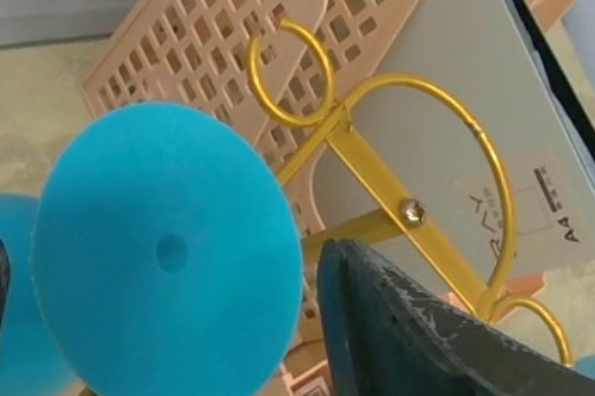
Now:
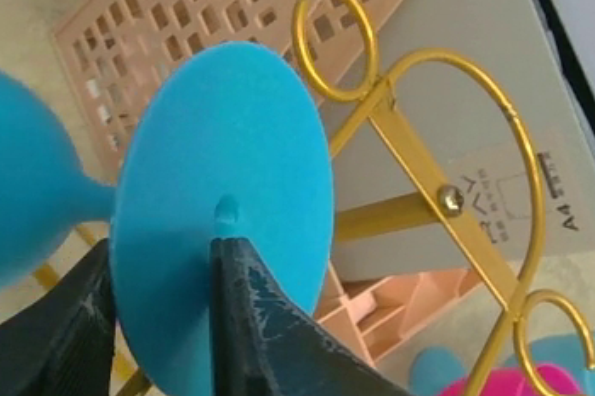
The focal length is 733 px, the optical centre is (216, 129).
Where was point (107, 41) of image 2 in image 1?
[130, 87]
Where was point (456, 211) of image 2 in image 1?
[417, 222]
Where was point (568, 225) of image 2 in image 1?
[569, 237]
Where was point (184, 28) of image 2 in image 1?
[196, 70]
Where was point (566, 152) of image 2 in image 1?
[560, 165]
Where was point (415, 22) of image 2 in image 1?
[413, 51]
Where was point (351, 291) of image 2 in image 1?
hidden
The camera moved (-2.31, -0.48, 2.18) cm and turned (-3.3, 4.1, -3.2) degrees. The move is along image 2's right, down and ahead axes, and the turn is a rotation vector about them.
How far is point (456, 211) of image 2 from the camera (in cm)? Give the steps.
Match in image 1: (417, 222)
Lens distortion: small
Corrected for the turn = (417, 222) rotated by (3.3, -4.1, 3.2) degrees = (356, 188)
Parallax in x = 356 − 456 = -100 px
Pixels from centre = 356 − 216 = 140 px
Depth = (focal length × move right − pixels from centre × move ahead) ÷ parallax = (733 × (-2.31) − 140 × 2.18) ÷ (-100) = (-1693.23 − 305.2) ÷ (-100) = -1998.43 ÷ (-100) = 20.0 cm
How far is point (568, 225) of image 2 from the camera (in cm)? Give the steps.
Match in image 1: (569, 237)
Lens distortion: small
Corrected for the turn = (569, 237) rotated by (3.3, -4.1, 3.2) degrees = (499, 209)
Parallax in x = 499 − 568 = -69 px
Pixels from centre = 499 − 216 = 283 px
Depth = (focal length × move right − pixels from centre × move ahead) ÷ parallax = (733 × (-2.31) − 283 × 2.18) ÷ (-69) = (-1693.23 − 616.94) ÷ (-69) = -2310.17 ÷ (-69) = 33.5 cm
